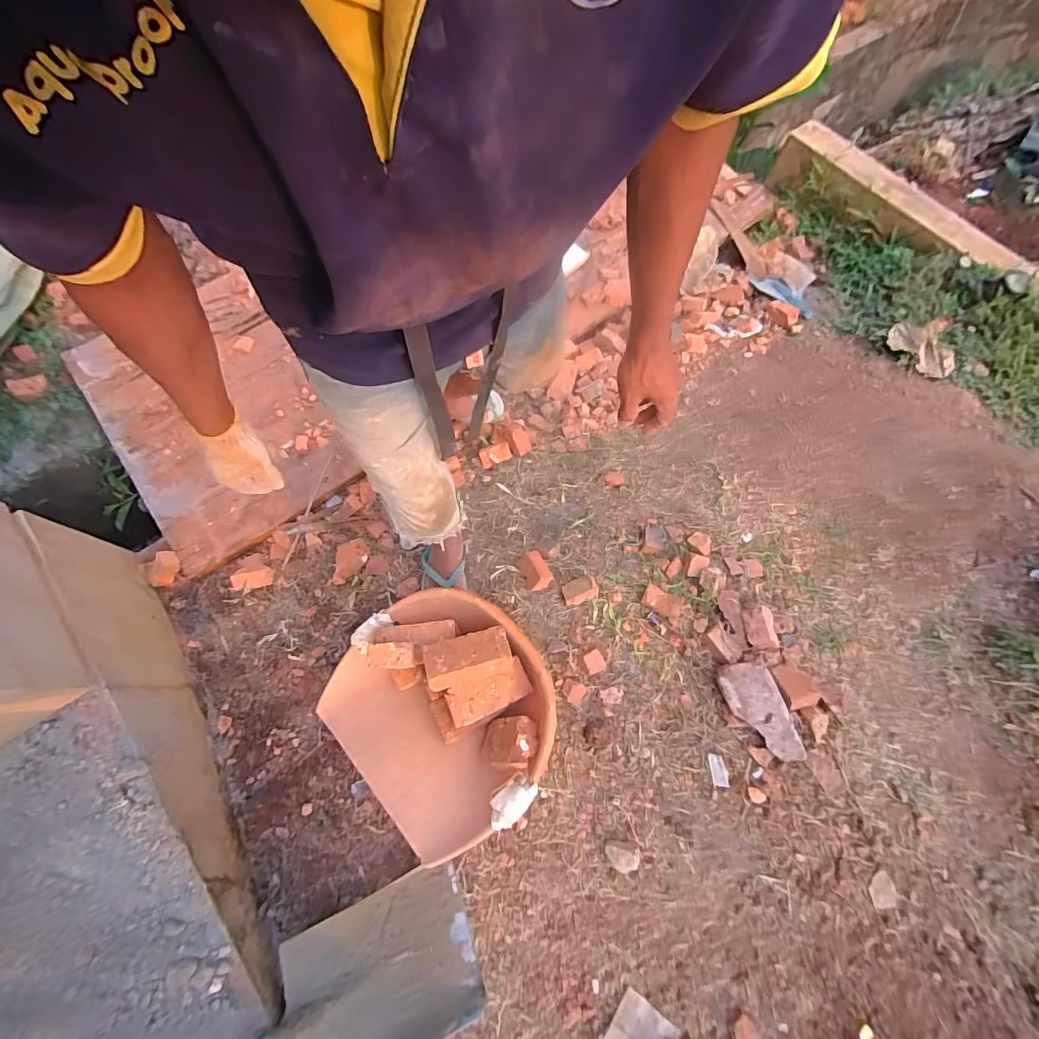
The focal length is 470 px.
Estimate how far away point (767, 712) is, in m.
0.891
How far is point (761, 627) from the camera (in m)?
0.941
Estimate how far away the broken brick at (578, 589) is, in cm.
104.2
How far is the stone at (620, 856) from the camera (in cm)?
82.4
